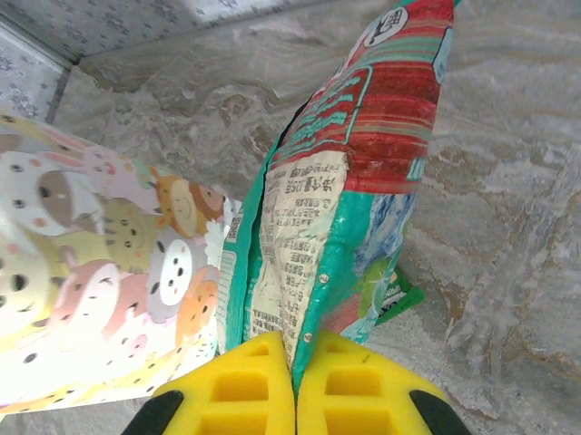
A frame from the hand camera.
Work out how far the teal packet near (345, 180) is from the camera's viewpoint. Answer in cm. Answer in a sentence. Answer: Measured from the camera, the teal packet near (345, 180) is 7.6cm away.
Let me know the depth of the surface at (408, 173). Answer in cm. Answer in a sentence. Answer: The surface at (408, 173) lies at roughly 8.1cm from the camera.
Estimate the real-world distance between the teal packet near (345, 180) and the surface at (408, 173). Answer in cm. Answer in a sentence. Answer: The 3D distance between the teal packet near (345, 180) and the surface at (408, 173) comes to 1.6cm.
The surface at (541, 402) farther than the surface at (366, 200) by? Answer in cm. Answer in a sentence. Answer: The depth of the surface at (541, 402) exceeds that of the surface at (366, 200) by 18.6cm.
So how far away from us is the surface at (52, 398) in this picture? Answer in cm. Answer in a sentence. Answer: The camera is separated from the surface at (52, 398) by 21.3cm.
The surface at (366, 200) to the surface at (233, 180), how far? Answer in cm. Answer in a sentence. Answer: Measured in 3D, the distance from the surface at (366, 200) to the surface at (233, 180) is 38.2cm.
